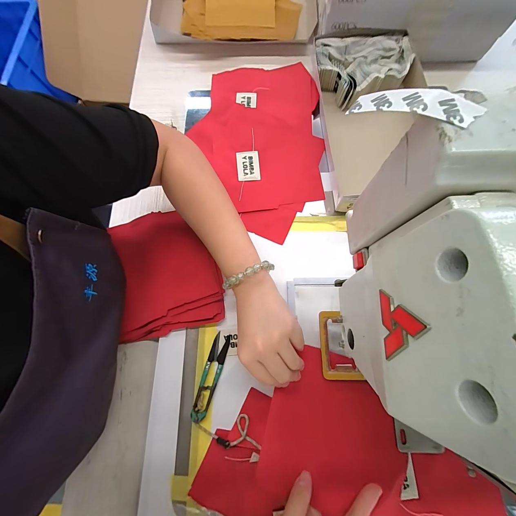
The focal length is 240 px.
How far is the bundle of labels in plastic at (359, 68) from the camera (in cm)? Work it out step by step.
Endpoints: (315, 55), (415, 55)
Actual span ≈ 17.2 cm
Span in the image = 415 - 315 = 100 px
Depth = focal length × actual span / span in the image = 240 × 17.2 / 100 = 41.3 cm
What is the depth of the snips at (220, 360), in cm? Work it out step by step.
Endpoints: (225, 335), (195, 423)
Actual span ≈ 12.0 cm
Span in the image = √((225 - 195)² + (423 - 335)²) = 93 px
Depth = focal length × actual span / span in the image = 240 × 12.0 / 93 = 31.0 cm
